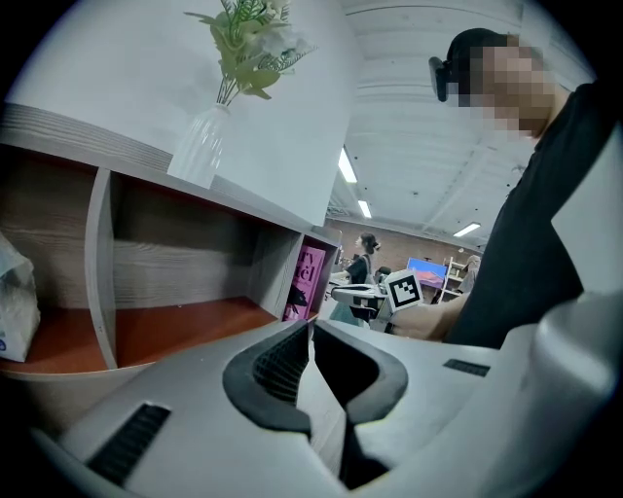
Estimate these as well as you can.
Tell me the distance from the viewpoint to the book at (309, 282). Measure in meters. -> approx. 0.353 meters
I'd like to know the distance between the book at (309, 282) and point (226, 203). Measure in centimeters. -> approx. 25.7 centimeters
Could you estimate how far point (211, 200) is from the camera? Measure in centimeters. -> approx. 14.1 centimeters
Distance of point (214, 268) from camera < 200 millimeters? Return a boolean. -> false
